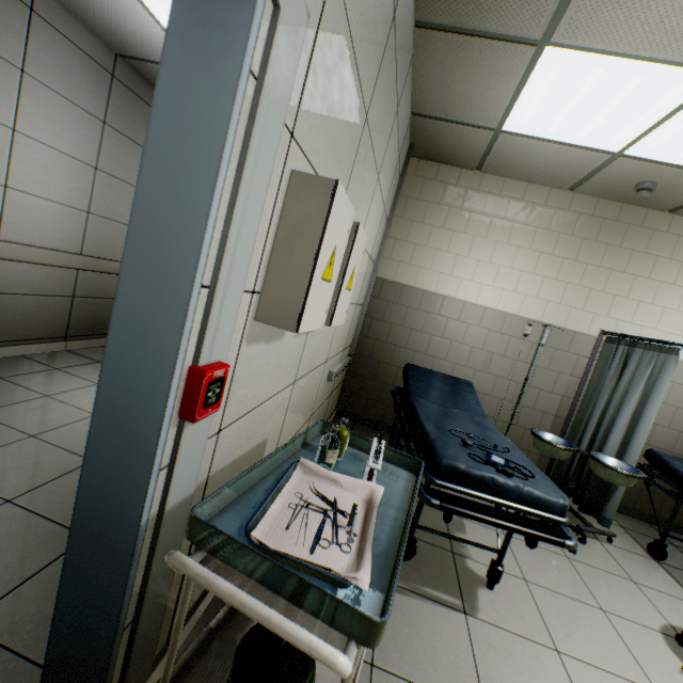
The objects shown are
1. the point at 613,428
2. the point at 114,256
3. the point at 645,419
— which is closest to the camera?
the point at 645,419

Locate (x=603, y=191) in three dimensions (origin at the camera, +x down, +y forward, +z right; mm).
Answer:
(-1562, 3559, 2730)

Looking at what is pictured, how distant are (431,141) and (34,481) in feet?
14.0

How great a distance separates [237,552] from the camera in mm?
800

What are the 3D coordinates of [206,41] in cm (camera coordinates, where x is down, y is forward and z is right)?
(-65, 74, -29)

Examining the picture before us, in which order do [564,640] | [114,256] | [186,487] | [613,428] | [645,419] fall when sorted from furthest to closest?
[114,256]
[613,428]
[645,419]
[564,640]
[186,487]

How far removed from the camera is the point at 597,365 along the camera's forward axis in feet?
11.7

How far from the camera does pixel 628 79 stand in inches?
84.0

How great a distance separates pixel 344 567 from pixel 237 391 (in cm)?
65

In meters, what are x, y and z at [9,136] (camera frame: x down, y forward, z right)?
(-1.78, 2.96, -2.88)

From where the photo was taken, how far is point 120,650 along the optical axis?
96 cm

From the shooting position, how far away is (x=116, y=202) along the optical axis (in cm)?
414

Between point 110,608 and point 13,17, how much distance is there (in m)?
4.32

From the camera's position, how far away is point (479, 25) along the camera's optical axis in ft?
6.73

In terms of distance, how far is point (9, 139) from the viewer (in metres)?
2.96

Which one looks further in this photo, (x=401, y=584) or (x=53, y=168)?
(x=53, y=168)

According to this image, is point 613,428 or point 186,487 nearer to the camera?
point 186,487

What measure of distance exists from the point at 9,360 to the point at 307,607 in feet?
13.7

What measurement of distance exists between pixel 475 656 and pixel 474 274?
3427 millimetres

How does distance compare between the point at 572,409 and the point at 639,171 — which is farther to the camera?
the point at 572,409

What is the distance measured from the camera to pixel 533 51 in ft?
6.98

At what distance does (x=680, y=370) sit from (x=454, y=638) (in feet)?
12.7

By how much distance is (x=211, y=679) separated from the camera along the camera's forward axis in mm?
1080
